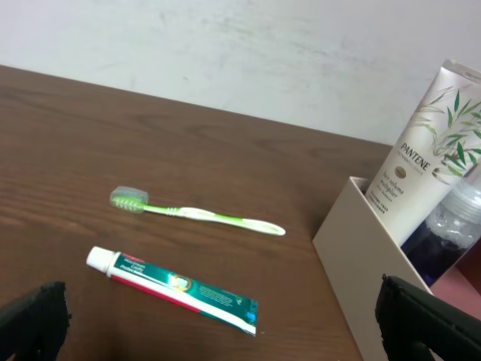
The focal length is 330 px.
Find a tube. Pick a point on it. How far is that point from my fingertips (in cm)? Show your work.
Where the fingertips would meet: at (213, 296), depth ≈ 9.5 cm
Tube: at (470, 108), depth ≈ 21.9 cm
Forward = object depth − fingertip depth = 21.9 − 9.5 = 12.4 cm
Right of the fingertips ≈ 17.4 cm
Down from the fingertips ≈ -8.3 cm
Total distance = √(forward² + right² + down²) = √(12.4² + 17.4² + (-8.3)²) = 22.9 cm
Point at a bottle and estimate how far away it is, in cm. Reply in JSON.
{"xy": [452, 227], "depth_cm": 25.6}
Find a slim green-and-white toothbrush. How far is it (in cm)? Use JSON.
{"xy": [129, 199], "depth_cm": 33.3}
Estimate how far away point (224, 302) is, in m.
0.261
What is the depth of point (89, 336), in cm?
22.6
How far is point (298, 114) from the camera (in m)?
0.617
